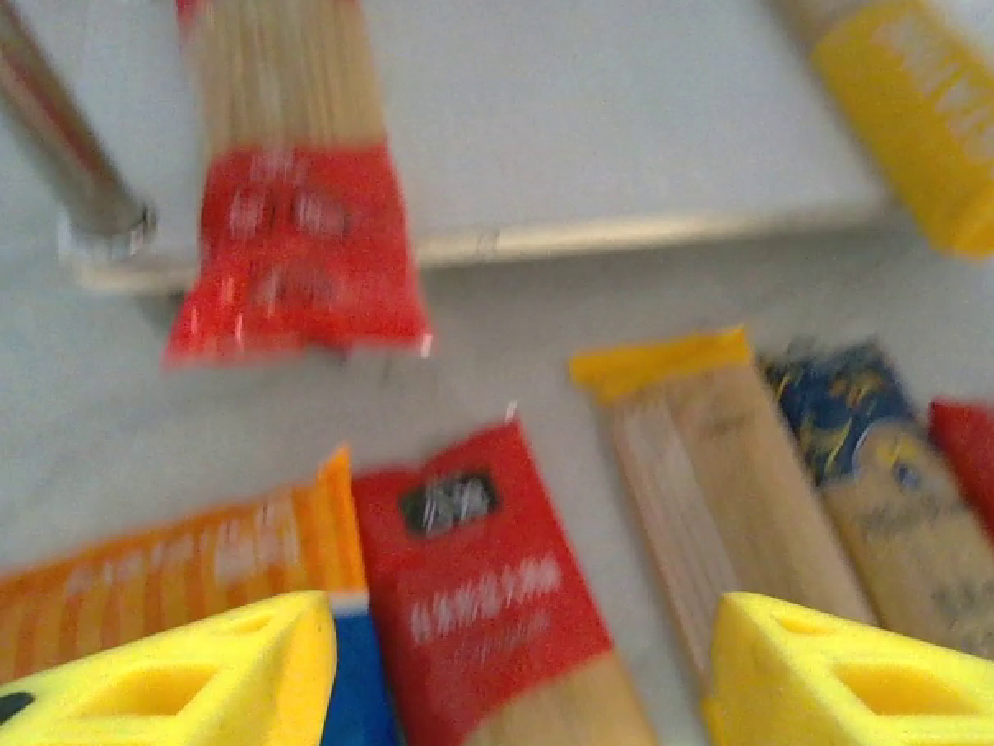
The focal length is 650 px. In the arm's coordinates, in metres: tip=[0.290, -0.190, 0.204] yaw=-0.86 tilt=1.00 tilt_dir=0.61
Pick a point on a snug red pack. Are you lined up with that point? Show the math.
Snug red pack: pixel (502, 666)
Spot straight below the gripper: (452, 708)
Error right in the image ≈ 0.017 m
Error up in the image ≈ 0.013 m
Image right, in the arm's axes = (cos(yaw), sin(yaw)) = (cos(-0.86), sin(-0.86)) = (0.652, -0.758)
Image up, in the arm's axes = (-sin(yaw), cos(yaw)) = (0.758, 0.652)
Move = error right × image right + error up × image up = 0.017 × (0.652, -0.758) + 0.013 × (0.758, 0.652) = (0.021, -0.004) m
New position = tip + move = (0.290, -0.190) + (0.021, -0.004) = (0.311, -0.194) m
Distance to move = √(0.021² + (-0.004)²) = 0.021 m
Lined up (within 0.02 m)? 0.021 ≥ 0.02, so no
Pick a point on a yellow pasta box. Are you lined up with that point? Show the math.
Yellow pasta box: pixel (239, 554)
Spot straight below the gripper: (452, 708)
Error right in the image ≈ -0.075 m
Error up in the image ≈ 0.045 m
Image right, in the arm's axes = (cos(yaw), sin(yaw)) = (cos(-0.86), sin(-0.86)) = (0.652, -0.758)
Image up, in the arm's axes = (-sin(yaw), cos(yaw)) = (0.758, 0.652)
Move = error right × image right + error up × image up = -0.075 × (0.652, -0.758) + 0.045 × (0.758, 0.652) = (-0.015, 0.086) m
New position = tip + move = (0.290, -0.190) + (-0.015, 0.086) = (0.275, -0.104) m
Distance to move = √((-0.015)² + 0.086²) = 0.087 m
Lined up (within 0.02 m)? 0.087 ≥ 0.02, so no
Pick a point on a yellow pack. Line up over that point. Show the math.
Yellow pack: pixel (960, 142)
Spot straight below the gripper: (452, 708)
Error right in the image ≈ 0.216 m
Error up in the image ≈ 0.227 m
Image right, in the arm's axes = (cos(yaw), sin(yaw)) = (cos(-0.86), sin(-0.86)) = (0.652, -0.758)
Image up, in the arm's axes = (-sin(yaw), cos(yaw)) = (0.758, 0.652)
Move = error right × image right + error up × image up = 0.216 × (0.652, -0.758) + 0.227 × (0.758, 0.652) = (0.313, -0.016) m
New position = tip + move = (0.290, -0.190) + (0.313, -0.016) = (0.603, -0.206) m
Distance to move = √(0.313² + (-0.016)²) = 0.313 m
Already lined up (within 0.02 m)? 0.313 ≥ 0.02, so no
